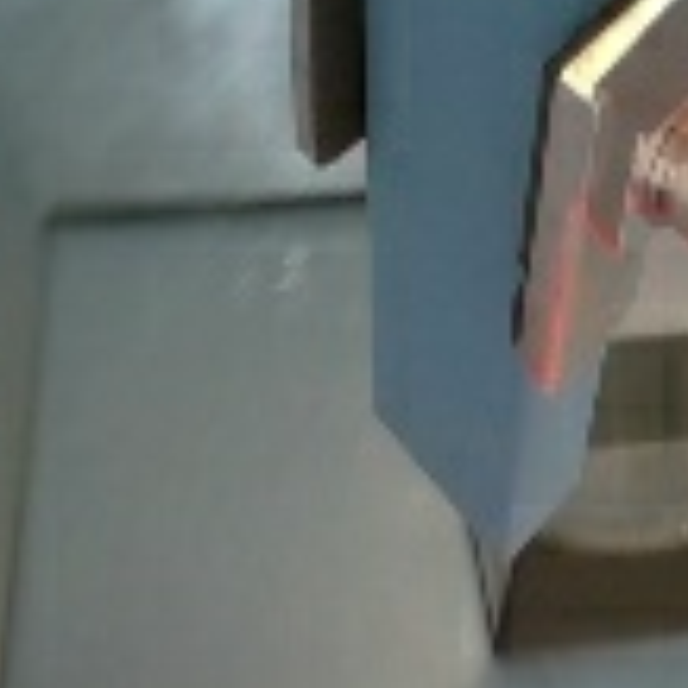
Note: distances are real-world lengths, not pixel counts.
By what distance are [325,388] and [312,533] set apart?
0.067 m

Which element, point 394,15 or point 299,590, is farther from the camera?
point 299,590

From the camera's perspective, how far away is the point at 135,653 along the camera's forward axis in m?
0.420

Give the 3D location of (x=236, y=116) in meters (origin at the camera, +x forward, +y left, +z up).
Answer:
(0.556, 0.059, 0.094)

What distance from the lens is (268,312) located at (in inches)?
20.72

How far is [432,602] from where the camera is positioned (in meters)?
0.437

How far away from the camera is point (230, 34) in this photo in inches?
21.83

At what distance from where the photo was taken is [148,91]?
55.1cm

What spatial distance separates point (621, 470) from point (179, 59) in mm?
288

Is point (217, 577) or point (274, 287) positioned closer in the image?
point (217, 577)

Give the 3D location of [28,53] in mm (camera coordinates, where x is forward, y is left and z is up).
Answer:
(545, 169, 117)

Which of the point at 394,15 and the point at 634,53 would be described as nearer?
the point at 634,53

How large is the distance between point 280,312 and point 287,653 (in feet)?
0.503

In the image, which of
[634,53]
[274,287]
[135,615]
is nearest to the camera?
[634,53]

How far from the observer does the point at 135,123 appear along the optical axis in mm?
551

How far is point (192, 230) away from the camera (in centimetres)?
55.7

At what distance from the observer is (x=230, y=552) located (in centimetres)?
44.8

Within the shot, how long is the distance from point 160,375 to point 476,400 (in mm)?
348

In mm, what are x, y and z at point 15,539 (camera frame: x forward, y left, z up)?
(448, 147, -66)

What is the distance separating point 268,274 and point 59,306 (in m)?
0.109

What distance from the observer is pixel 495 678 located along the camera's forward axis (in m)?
0.419

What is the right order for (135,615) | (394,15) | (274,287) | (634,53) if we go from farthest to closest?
(274,287), (135,615), (394,15), (634,53)

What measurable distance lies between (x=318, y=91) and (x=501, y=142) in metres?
0.030
